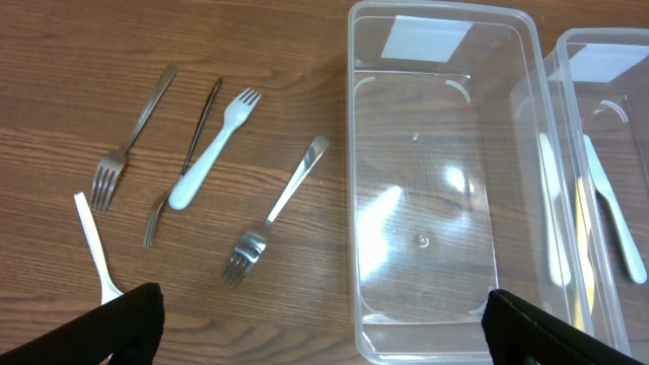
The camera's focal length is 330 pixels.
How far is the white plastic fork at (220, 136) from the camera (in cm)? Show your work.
Physical size ≈ 15.8 cm
Edge pixels: (173, 208), (252, 90)
Size in pixels = √((252 − 173)² + (208 − 90)²) = 142 px
Distance = focal length × physical size / size in pixels = 330 × 15.8 / 142 = 36.7 cm
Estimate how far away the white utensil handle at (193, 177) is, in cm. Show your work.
Physical size ≈ 10.2 cm
Edge pixels: (173, 208), (226, 129)
Size in pixels = √((226 − 173)² + (208 − 129)²) = 95 px
Distance = focal length × physical size / size in pixels = 330 × 10.2 / 95 = 35.4 cm
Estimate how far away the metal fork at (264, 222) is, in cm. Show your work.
Physical size ≈ 18.6 cm
Edge pixels: (226, 284), (318, 136)
Size in pixels = √((318 − 226)² + (284 − 136)²) = 174 px
Distance = focal length × physical size / size in pixels = 330 × 18.6 / 174 = 35.3 cm
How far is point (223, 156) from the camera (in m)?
0.362
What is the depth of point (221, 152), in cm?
36.3
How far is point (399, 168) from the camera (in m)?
0.376
